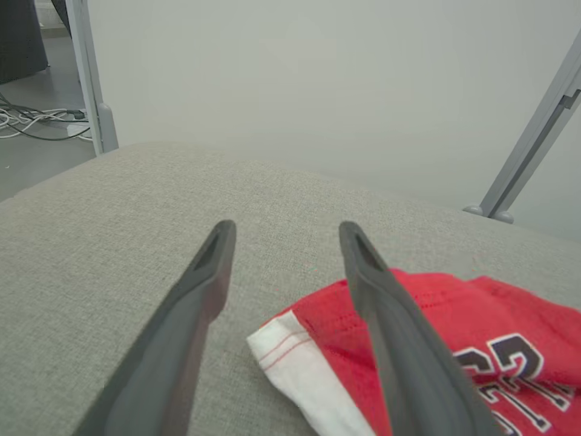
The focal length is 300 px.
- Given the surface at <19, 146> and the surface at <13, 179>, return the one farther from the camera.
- The surface at <19, 146>.
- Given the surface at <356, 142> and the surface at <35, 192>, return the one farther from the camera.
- The surface at <356, 142>.
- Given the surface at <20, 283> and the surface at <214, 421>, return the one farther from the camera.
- The surface at <20, 283>.
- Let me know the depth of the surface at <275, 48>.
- 58.7 centimeters.
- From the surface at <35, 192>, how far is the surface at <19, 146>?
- 108.3 centimeters.
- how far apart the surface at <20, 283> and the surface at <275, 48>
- 56.5 centimeters.
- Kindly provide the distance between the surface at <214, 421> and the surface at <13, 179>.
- 115.9 centimeters.
